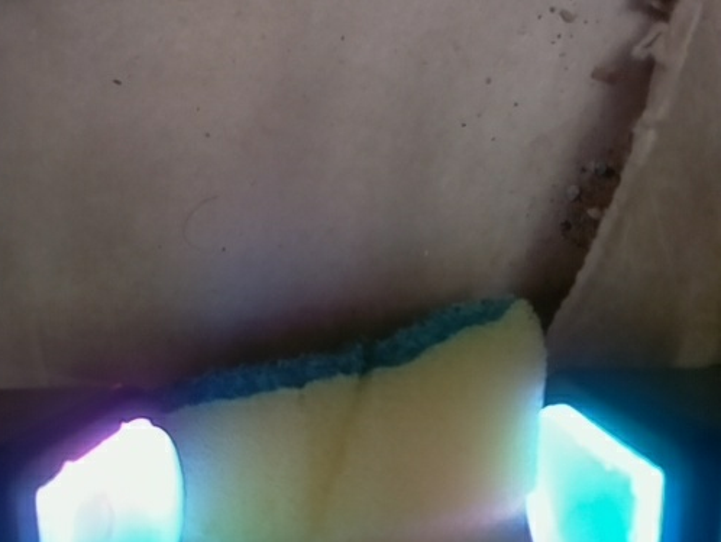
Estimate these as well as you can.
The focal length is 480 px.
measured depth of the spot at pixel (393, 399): 70 millimetres
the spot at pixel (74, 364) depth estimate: 75 millimetres
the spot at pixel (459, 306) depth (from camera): 82 millimetres
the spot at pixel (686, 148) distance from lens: 72 millimetres
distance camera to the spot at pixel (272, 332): 79 millimetres
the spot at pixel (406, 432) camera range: 71 millimetres
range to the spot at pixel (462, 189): 75 millimetres
